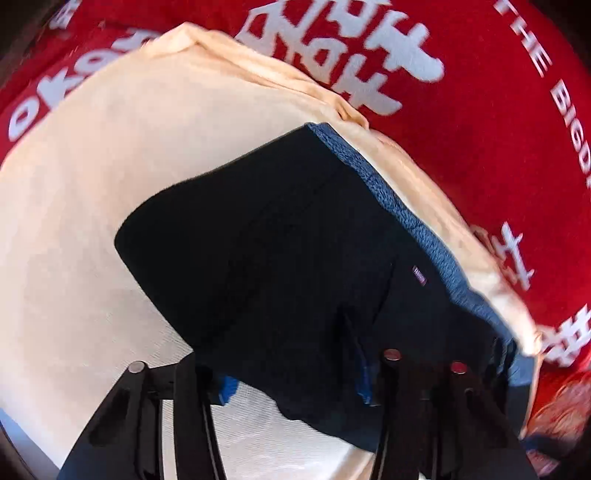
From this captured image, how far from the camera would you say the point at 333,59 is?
0.151 metres

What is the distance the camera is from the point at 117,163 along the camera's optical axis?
136 millimetres

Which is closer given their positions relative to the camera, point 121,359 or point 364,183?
point 121,359

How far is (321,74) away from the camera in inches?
6.79

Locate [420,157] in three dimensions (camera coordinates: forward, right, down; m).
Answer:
(0.195, 0.130, -0.097)

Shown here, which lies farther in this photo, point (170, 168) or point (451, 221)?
point (451, 221)

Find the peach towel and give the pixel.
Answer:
[74,221]

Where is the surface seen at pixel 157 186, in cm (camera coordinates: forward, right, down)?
(14.6, -10.5, -5.0)

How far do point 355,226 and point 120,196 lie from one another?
180 millimetres

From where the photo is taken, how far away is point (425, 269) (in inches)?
7.23

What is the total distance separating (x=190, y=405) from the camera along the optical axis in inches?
1.95

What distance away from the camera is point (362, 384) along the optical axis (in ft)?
0.229

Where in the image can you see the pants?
(295, 266)

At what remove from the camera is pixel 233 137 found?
17.4cm

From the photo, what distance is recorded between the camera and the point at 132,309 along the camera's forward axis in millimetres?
120

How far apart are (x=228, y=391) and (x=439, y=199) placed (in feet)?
0.868

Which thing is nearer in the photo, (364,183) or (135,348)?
(135,348)

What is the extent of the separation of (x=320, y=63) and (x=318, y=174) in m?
0.123

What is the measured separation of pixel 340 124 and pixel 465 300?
236 millimetres
